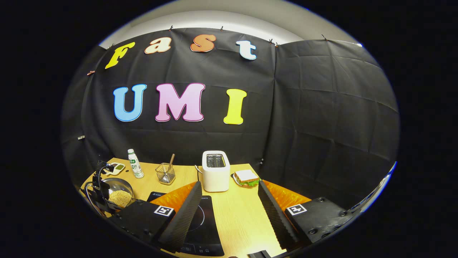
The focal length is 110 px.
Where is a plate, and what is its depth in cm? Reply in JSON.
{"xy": [235, 180], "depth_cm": 58.6}
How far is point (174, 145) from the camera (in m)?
0.86
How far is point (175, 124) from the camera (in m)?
0.84
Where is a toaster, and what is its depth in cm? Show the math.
Location: (215, 175)
Endpoints: (201, 171), (230, 171)
Span in the image = 230 - 201 = 29 px
Physical span: about 12.2 cm
Depth = focal length * physical span / span in the image = 110 * 12.2 / 29 = 46.3 cm
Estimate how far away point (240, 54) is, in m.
0.90
